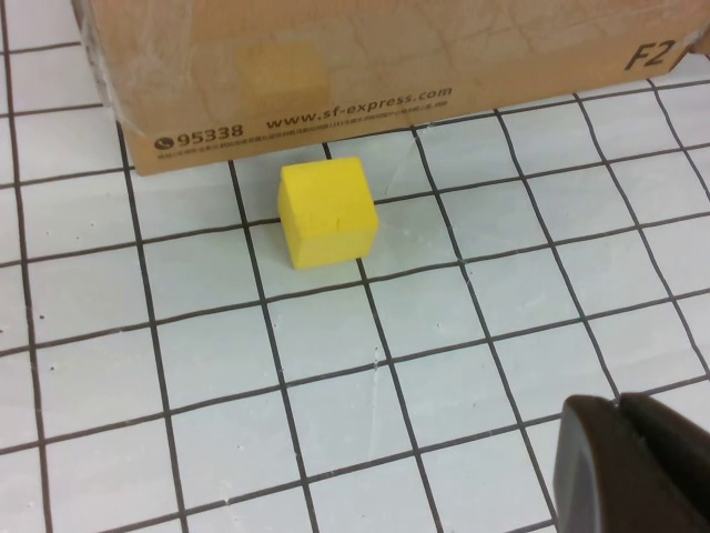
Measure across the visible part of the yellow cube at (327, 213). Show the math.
Real span ≈ 5.0 cm
Endpoints: (317, 161), (337, 262)
Span in pixels = sqrt((337 - 317)^2 + (262 - 161)^2) = 103 px
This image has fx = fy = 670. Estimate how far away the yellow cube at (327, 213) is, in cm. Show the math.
Depth = focal length * real span / span in pixels = 670 * 5.0 / 103 = 32.5 cm
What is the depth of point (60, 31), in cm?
37.4
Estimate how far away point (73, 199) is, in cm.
32.8
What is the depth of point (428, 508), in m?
0.28
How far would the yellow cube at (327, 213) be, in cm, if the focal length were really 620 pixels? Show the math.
Depth = focal length * real span / span in pixels = 620 * 5.0 / 103 = 30.1 cm
